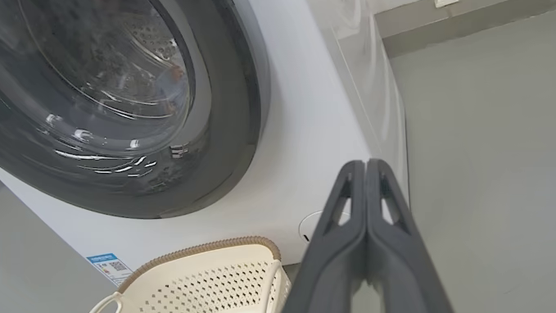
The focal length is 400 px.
Can you tell how much farther the camera is from pixel (416,93) than from pixel (500,128), in centimeters? No need to be exact. Return JSON. -> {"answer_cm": 22}
what is distance between pixel (416,93) and pixel (5,74)
Measure in centimeters. No need to be exact. Return JSON. -> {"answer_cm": 79}
Is pixel (315,133) in excess of 100 centimetres from the lens? Return JSON. -> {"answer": false}
Where along the depth axis is pixel (528,287), counting from the camera, in centimeters? No need to be exact. Return JSON. -> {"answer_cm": 49}
